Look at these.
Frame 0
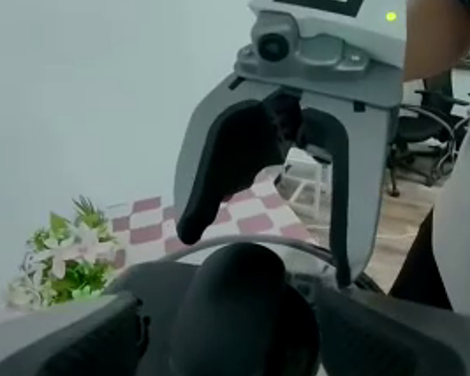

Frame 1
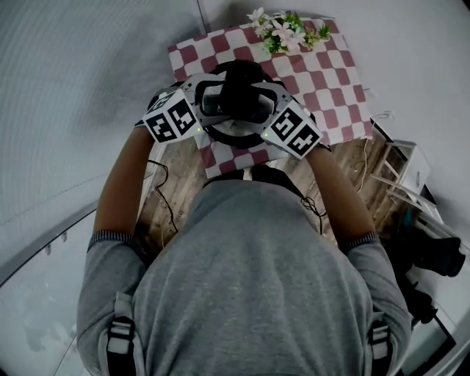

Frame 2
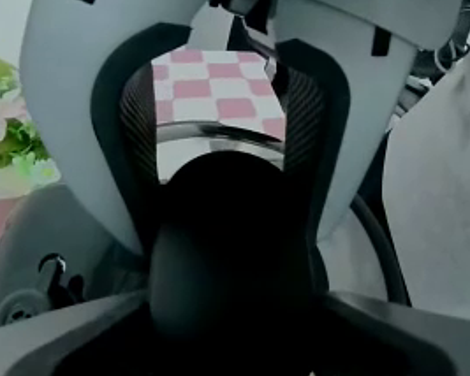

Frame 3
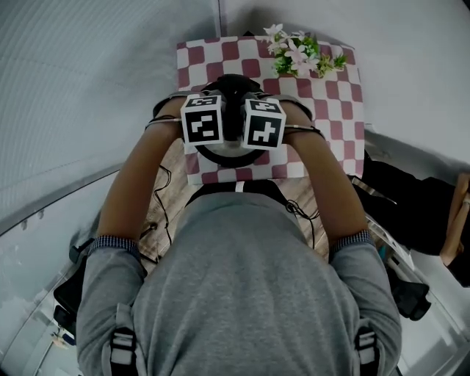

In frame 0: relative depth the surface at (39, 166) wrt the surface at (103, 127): -13.0 cm
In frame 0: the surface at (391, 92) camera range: 12.4 cm
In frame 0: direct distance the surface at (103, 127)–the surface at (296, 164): 157.5 cm
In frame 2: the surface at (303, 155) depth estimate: 11.1 cm
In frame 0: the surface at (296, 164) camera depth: 203.0 cm
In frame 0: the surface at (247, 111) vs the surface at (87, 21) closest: the surface at (247, 111)
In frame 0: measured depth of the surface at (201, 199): 14.4 cm
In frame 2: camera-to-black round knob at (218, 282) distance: 8.4 cm
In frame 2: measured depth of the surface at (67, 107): 7.2 cm
